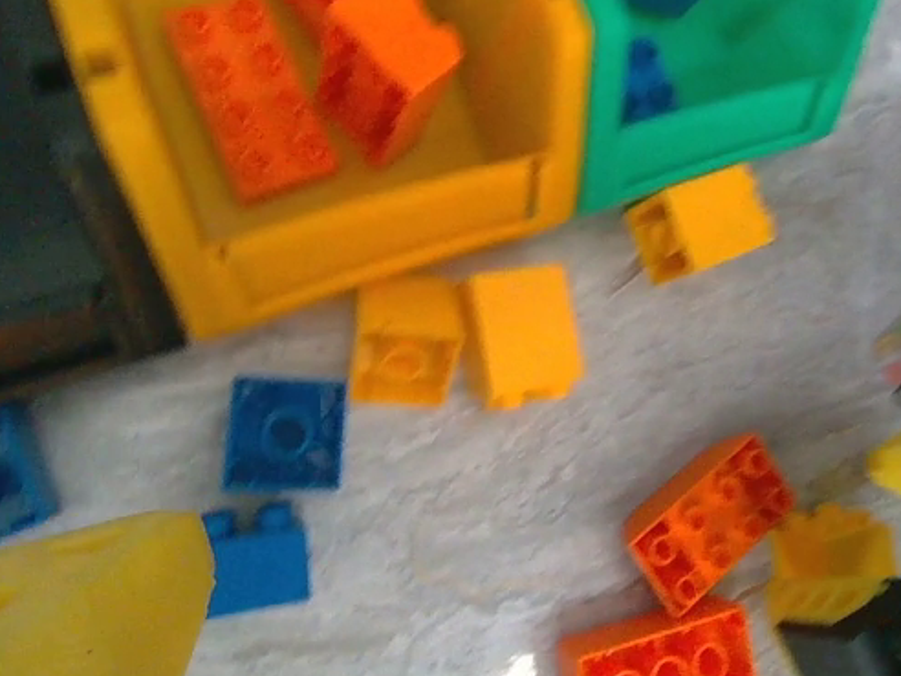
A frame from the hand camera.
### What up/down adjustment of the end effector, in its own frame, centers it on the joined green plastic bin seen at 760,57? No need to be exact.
up: 3 cm

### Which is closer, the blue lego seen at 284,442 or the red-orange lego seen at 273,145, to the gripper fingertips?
the blue lego

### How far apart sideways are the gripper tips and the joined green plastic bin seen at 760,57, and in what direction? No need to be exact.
right: 8 cm

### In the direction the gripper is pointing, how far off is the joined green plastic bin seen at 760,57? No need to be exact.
24 cm

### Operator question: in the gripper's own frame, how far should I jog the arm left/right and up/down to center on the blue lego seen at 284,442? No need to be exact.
left: 8 cm and down: 6 cm

